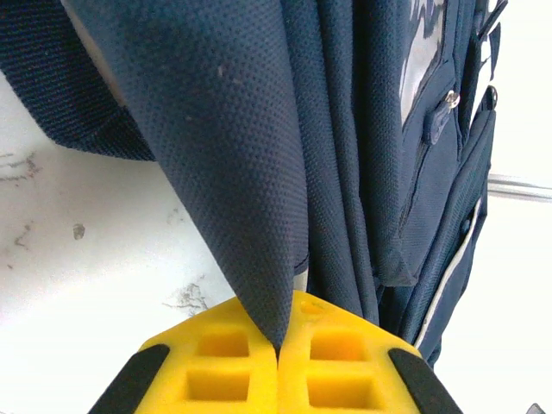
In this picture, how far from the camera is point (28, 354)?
10.3 centimetres
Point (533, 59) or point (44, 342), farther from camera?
point (533, 59)
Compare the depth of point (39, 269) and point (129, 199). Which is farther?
point (129, 199)
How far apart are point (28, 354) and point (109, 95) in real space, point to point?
8.2 centimetres
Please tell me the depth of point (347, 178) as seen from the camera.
10.6 centimetres
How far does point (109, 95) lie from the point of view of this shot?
8.9 centimetres
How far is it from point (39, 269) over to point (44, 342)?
2.5 centimetres
